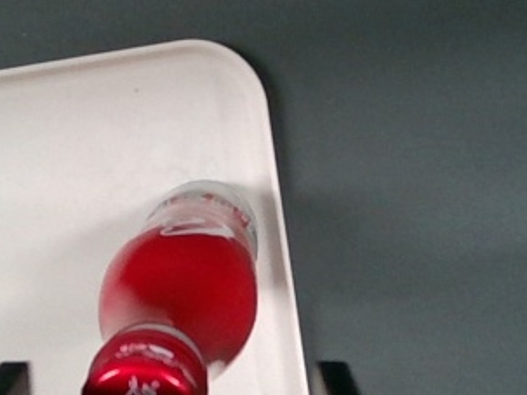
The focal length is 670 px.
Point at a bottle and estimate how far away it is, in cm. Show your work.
Pixel: (176, 305)
Endpoints: (100, 313), (245, 340)
Size in pixels = sqrt((245 - 100)**2 + (340 - 313)**2) = 147 px
Real size ~ 4.3 cm
Distance = focal length * real size / size in pixels = 670 * 4.3 / 147 = 19.6 cm
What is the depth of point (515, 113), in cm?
30.9
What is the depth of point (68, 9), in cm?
31.3
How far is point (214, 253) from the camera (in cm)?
20.0
